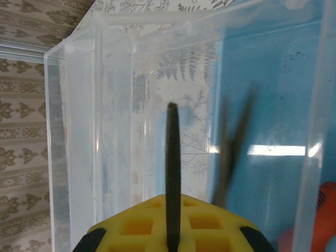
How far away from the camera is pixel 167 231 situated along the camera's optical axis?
59 millimetres

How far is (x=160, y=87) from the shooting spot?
266mm

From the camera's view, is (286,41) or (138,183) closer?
(286,41)

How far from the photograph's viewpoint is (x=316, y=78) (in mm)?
139

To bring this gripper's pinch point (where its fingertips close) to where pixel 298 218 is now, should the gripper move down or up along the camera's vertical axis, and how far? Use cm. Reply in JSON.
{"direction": "down", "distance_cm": 3.3}

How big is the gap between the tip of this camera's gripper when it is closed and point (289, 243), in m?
0.111

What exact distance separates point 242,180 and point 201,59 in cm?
12.7

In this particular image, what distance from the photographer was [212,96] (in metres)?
0.205

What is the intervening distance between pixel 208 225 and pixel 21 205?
739mm

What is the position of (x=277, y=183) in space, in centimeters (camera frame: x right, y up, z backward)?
(8.7, -4.7, -16.3)

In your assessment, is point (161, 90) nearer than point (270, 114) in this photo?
No

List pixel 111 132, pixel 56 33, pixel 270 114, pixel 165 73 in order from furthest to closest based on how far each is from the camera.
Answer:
pixel 56 33, pixel 111 132, pixel 165 73, pixel 270 114

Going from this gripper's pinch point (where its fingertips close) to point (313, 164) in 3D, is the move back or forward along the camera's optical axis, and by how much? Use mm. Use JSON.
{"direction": "forward", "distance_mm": 50}

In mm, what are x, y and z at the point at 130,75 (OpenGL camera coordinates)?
(-62, 79, -320)

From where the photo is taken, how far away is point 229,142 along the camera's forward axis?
19.4cm

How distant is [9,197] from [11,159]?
0.112m

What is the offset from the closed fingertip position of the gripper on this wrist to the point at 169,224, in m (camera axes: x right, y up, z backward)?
(-0.001, 0.007, 0.035)

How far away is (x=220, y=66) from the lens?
0.196 metres

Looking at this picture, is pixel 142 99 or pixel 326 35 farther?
pixel 142 99

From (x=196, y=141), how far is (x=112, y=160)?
213 mm

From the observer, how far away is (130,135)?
0.328 meters

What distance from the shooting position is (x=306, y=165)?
0.483 feet

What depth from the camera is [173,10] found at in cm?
24.0

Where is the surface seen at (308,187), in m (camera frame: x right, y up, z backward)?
(0.099, -0.044, -0.144)

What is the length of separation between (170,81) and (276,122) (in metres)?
0.133

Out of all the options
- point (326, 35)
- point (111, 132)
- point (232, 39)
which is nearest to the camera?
point (326, 35)

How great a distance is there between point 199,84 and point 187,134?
0.057m
